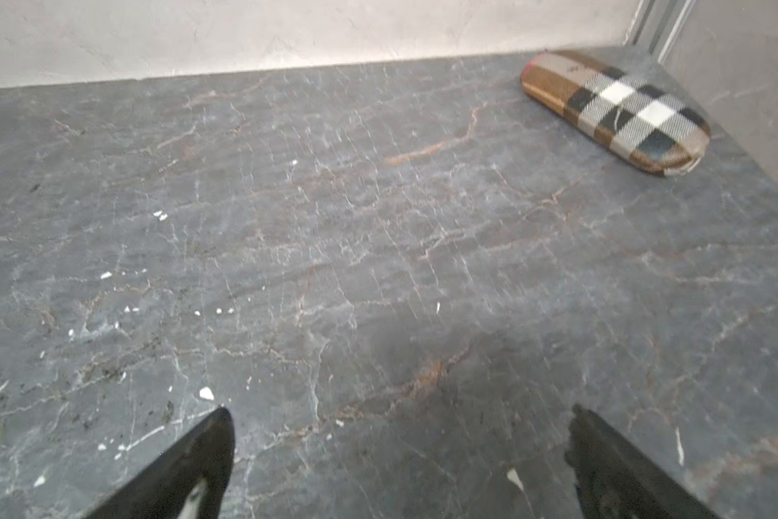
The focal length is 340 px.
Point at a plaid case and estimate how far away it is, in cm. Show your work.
Location: (618, 109)
Edges: (537, 55), (699, 161)
Apparent size = √((699 − 537)² + (161 − 55)²) = 194 px
Real size ≈ 15.8 cm
Distance = focal length × real size ÷ apparent size = 340 × 15.8 ÷ 194 = 27.7 cm
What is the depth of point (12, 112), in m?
0.364
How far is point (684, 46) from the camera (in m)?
0.377
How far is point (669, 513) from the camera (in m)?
0.061
